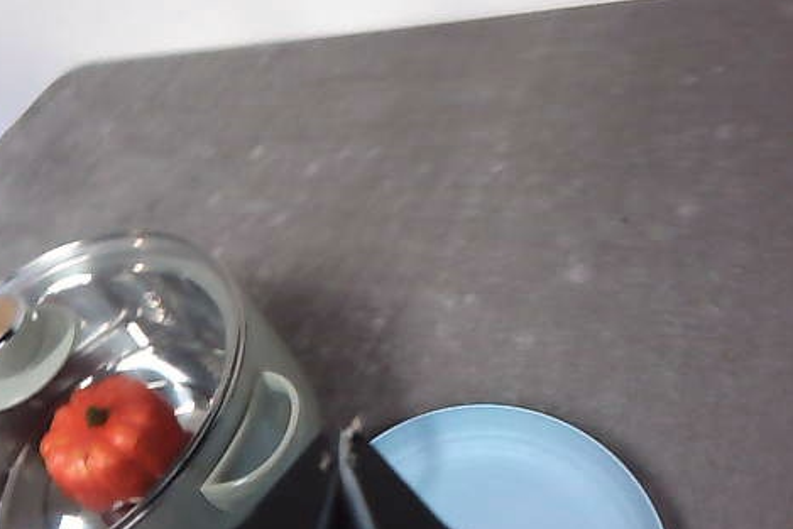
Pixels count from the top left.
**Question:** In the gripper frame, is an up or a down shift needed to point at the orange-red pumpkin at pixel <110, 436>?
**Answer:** down

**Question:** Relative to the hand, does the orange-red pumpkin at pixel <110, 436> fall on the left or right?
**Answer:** left

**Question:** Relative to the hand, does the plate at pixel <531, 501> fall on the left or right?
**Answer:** right

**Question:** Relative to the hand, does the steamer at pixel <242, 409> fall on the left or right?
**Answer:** left

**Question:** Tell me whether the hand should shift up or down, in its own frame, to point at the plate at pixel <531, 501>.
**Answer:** down

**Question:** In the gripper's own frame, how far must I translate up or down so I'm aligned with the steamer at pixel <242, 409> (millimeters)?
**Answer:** down: 118

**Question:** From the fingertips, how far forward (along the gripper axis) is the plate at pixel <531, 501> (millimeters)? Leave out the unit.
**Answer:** 247

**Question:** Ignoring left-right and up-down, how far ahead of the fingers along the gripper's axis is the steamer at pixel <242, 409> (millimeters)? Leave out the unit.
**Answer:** 227

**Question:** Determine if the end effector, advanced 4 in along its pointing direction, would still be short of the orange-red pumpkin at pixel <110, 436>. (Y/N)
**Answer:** Y

